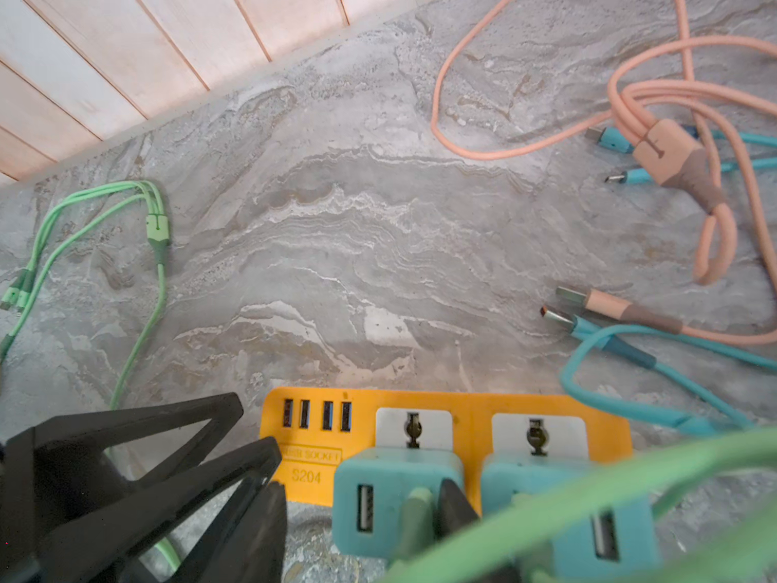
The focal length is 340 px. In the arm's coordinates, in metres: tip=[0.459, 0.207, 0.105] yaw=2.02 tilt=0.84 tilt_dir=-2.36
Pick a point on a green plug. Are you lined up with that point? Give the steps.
Green plug: at (416, 507)
Where the gripper would land if lowered straight down: (372, 497)
Gap right in the picture ≈ 0.014 m
Gap up in the picture ≈ 0.000 m
Picture right, in the arm's axes = (cos(yaw), sin(yaw)) = (cos(2.02), sin(2.02)) = (-0.434, 0.901)
Picture up, in the arm's axes = (-sin(yaw), cos(yaw)) = (-0.901, -0.434)
Move = gap right · picture right + gap up · picture up = 0.014 · (-0.434, 0.901) + 0.000 · (-0.901, -0.434) = (-0.006, 0.013) m
Target = tip + move = (0.459, 0.207) + (-0.006, 0.013) = (0.453, 0.220) m
Length of the move = √((-0.006)² + 0.013²) = 0.014 m
Lined up (within 0.02 m)? 0.014 < 0.02, so yes
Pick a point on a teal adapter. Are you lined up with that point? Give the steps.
Teal adapter: at (398, 475)
Where the gripper would land if lowered straight down: (372, 497)
Gap right in the picture ≈ 0.008 m
Gap up in the picture ≈ 0.006 m
Picture right, in the arm's axes = (cos(yaw), sin(yaw)) = (cos(2.02), sin(2.02)) = (-0.434, 0.901)
Picture up, in the arm's axes = (-sin(yaw), cos(yaw)) = (-0.901, -0.434)
Move = gap right · picture right + gap up · picture up = 0.008 · (-0.434, 0.901) + 0.006 · (-0.901, -0.434) = (-0.009, 0.005) m
Target = tip + move = (0.459, 0.207) + (-0.009, 0.005) = (0.450, 0.212) m
Length of the move = √((-0.009)² + 0.005²) = 0.010 m
Lined up (within 0.02 m)? 0.010 < 0.02, so yes
